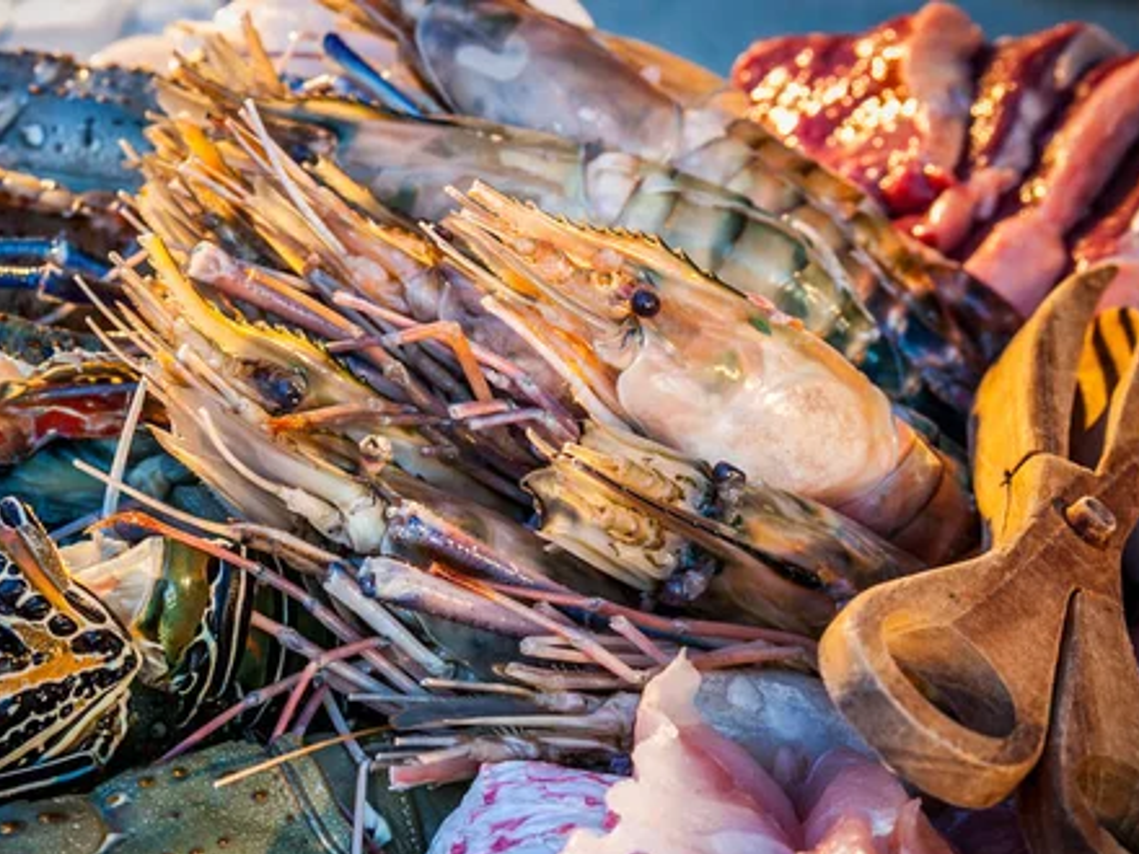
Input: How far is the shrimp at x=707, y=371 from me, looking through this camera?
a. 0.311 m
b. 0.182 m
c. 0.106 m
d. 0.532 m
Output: a. 0.311 m
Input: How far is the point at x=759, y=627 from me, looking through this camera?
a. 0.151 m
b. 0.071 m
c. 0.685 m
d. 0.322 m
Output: d. 0.322 m
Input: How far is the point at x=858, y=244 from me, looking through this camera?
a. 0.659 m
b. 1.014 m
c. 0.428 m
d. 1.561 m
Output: c. 0.428 m
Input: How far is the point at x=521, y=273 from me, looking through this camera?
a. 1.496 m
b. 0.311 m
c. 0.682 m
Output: b. 0.311 m
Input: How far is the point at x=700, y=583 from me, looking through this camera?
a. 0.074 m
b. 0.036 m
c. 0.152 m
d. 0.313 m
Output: d. 0.313 m
